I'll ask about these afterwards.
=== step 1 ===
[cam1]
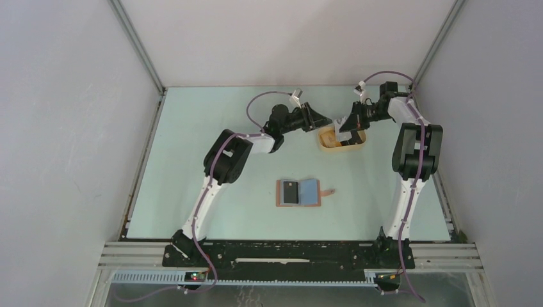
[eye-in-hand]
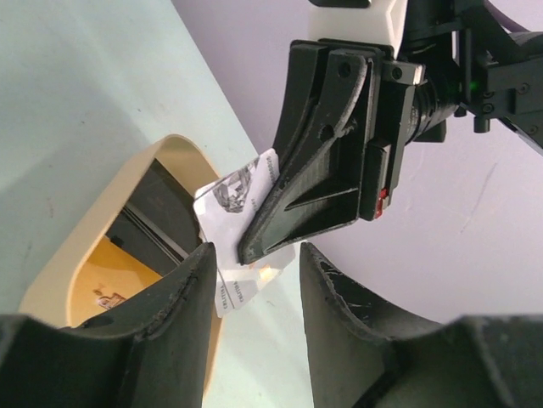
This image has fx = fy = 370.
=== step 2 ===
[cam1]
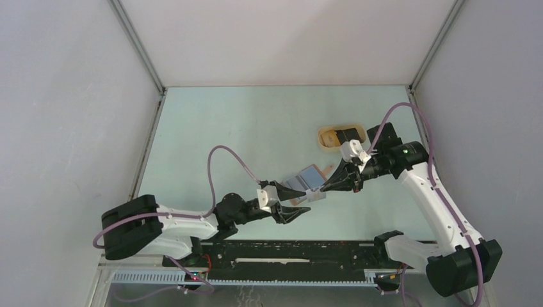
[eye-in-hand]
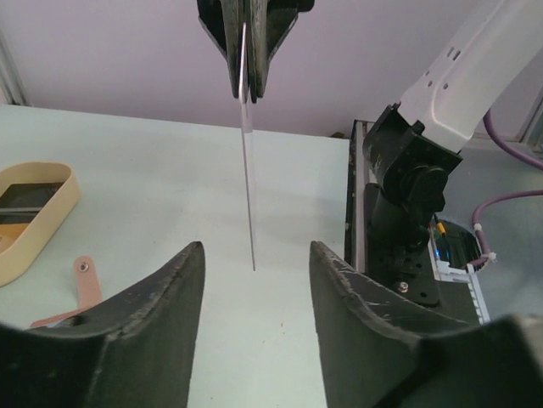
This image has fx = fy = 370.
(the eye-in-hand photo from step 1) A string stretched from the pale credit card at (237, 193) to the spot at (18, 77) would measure 6.0 inches.
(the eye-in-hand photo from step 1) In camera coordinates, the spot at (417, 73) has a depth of 7.1 inches.
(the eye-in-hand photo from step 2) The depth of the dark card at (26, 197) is 18.0 inches.
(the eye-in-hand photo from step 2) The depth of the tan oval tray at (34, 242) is 15.4 inches.
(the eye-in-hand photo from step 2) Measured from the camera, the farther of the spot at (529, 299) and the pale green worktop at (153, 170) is the pale green worktop at (153, 170).
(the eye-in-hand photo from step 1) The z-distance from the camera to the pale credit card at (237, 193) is 7.1 inches.
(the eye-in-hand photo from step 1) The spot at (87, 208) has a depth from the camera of 8.8 inches.
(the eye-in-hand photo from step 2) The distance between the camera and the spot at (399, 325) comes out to 2.6 inches.
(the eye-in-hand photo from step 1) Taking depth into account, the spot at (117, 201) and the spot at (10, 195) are 2.1 inches apart.
